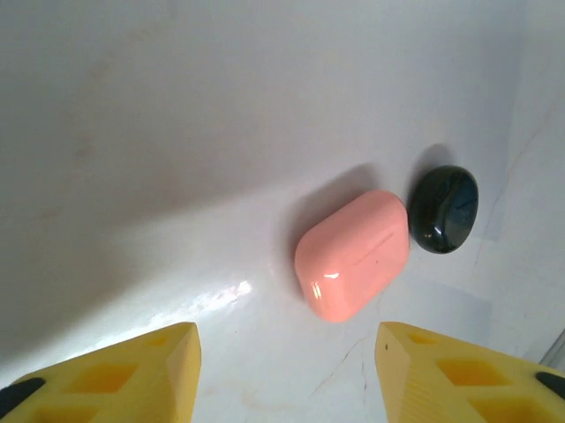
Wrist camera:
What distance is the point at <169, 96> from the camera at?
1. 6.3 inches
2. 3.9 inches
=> 2.
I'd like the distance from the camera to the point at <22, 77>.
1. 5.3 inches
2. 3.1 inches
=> 2.
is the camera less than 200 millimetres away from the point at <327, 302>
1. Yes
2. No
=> 1.
